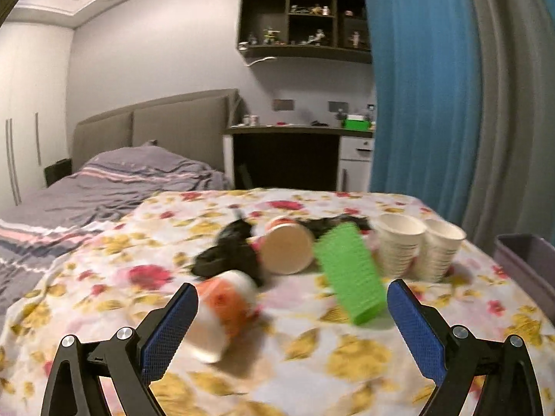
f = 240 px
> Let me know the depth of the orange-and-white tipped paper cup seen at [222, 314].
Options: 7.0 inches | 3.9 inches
7.0 inches
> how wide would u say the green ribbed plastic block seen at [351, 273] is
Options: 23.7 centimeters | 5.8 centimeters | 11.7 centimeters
5.8 centimeters
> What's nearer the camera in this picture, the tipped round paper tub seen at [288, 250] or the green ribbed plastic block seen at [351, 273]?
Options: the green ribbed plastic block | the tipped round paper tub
the green ribbed plastic block
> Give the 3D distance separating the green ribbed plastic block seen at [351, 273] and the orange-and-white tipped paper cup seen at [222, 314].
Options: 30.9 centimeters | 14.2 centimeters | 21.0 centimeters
14.2 centimeters
